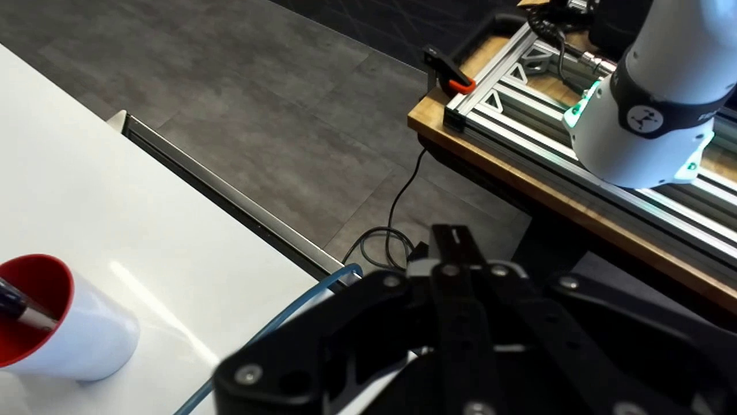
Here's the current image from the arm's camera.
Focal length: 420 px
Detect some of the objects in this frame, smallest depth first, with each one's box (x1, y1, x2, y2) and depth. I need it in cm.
- black marker: [0, 278, 58, 331], 34.5 cm
- white and red cup: [0, 254, 139, 381], 35.7 cm
- aluminum profile frame: [446, 25, 737, 282], 65.3 cm
- black and orange clamp: [422, 45, 476, 97], 68.8 cm

